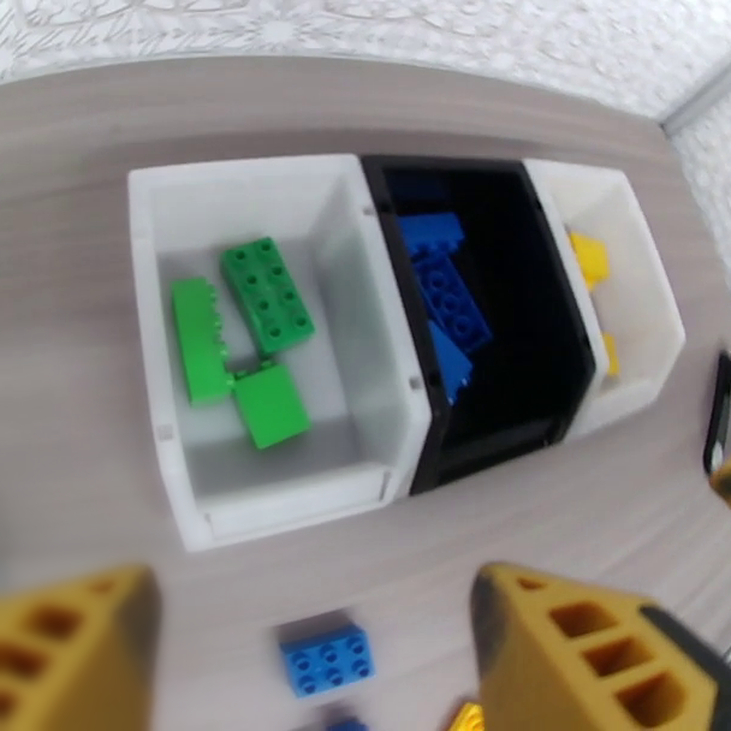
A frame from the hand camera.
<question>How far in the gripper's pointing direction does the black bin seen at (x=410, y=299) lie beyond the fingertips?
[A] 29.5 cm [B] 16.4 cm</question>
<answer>[B] 16.4 cm</answer>
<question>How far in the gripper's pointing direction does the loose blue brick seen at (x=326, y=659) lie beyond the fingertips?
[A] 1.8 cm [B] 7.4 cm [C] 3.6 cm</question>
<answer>[B] 7.4 cm</answer>
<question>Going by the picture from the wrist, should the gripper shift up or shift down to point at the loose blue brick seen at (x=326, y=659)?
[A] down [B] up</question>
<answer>[A] down</answer>
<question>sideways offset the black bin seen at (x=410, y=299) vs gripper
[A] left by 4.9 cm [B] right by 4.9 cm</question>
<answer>[B] right by 4.9 cm</answer>
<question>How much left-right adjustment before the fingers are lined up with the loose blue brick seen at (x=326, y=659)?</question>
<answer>Right by 0.9 cm</answer>
